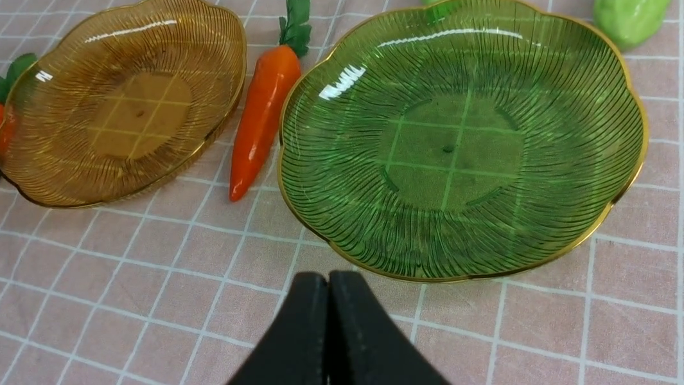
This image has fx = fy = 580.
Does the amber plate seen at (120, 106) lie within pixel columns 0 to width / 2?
Yes.

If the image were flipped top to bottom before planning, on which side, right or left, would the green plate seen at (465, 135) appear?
Right.

